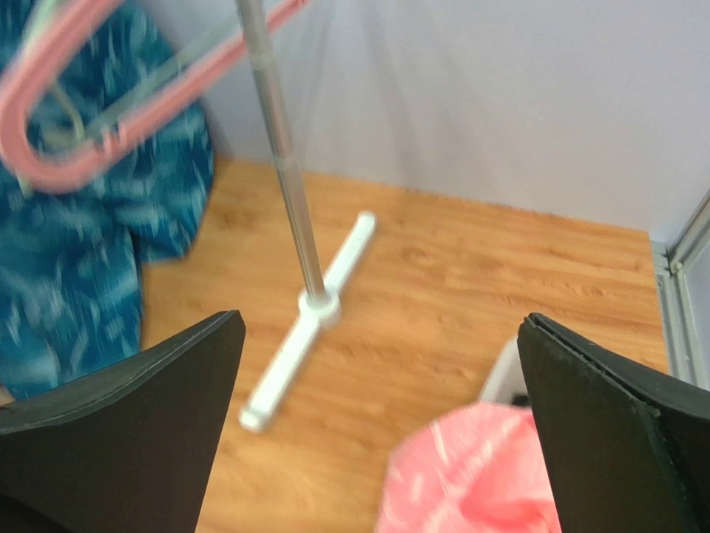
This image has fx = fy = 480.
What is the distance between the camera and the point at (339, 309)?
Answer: 25.8 in.
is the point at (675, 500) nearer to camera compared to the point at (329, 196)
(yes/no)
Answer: Yes.
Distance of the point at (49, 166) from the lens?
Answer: The camera is 12.6 in from the point at (49, 166).
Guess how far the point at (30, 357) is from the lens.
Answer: 20.5 in from the camera.
